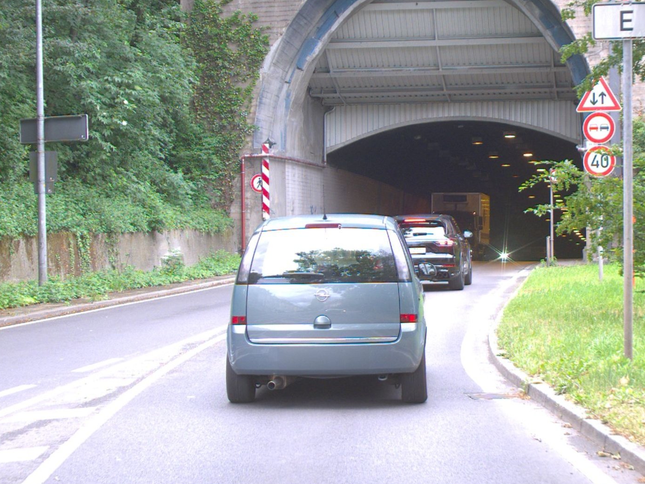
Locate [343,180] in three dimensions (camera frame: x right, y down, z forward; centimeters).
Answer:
(81, -236, 6190)

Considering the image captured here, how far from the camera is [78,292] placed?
98.0ft

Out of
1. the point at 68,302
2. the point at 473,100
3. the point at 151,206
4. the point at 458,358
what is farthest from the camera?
the point at 473,100

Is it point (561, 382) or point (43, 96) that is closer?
point (561, 382)

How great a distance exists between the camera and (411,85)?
5765 cm

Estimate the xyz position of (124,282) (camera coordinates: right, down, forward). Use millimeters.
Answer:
(-4257, 873, 34244)

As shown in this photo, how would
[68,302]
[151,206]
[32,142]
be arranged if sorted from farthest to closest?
[151,206], [32,142], [68,302]

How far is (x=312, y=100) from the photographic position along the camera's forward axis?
54.6 m

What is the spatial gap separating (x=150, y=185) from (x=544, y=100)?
21187 mm

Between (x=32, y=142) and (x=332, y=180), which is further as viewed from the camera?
(x=332, y=180)

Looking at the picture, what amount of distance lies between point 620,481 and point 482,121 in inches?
2099

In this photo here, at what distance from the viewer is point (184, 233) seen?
4320 cm

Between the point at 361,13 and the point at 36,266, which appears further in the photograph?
the point at 361,13

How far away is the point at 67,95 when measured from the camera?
37.2m

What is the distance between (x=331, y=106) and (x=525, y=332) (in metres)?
40.6

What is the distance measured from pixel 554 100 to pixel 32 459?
49.7 meters

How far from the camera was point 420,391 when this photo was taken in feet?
41.5

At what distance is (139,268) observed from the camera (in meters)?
38.4

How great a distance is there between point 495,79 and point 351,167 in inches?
346

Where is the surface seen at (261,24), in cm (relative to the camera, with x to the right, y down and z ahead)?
(-196, -698, 5157)

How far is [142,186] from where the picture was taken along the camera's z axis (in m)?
42.2

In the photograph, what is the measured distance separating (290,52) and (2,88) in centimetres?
2174

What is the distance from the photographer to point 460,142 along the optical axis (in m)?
73.6
